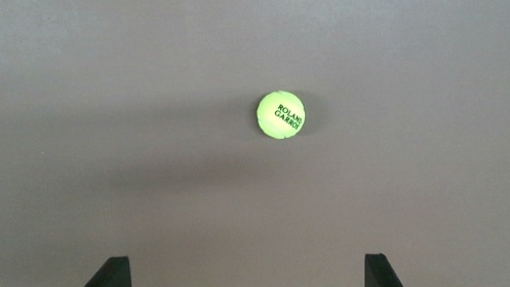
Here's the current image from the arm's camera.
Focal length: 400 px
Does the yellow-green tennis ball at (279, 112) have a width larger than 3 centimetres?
Yes.
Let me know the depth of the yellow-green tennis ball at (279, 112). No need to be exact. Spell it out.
Fifty-five centimetres.
